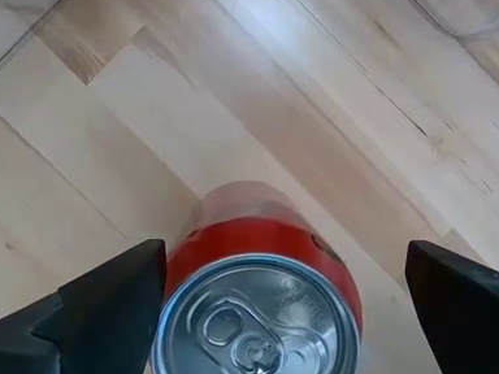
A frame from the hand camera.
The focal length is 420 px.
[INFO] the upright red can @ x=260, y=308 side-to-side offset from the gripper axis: Left 0.7 cm.
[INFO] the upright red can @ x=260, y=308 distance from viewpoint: 10.7 cm.
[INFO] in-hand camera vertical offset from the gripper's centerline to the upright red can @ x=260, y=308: Down 1.1 cm.
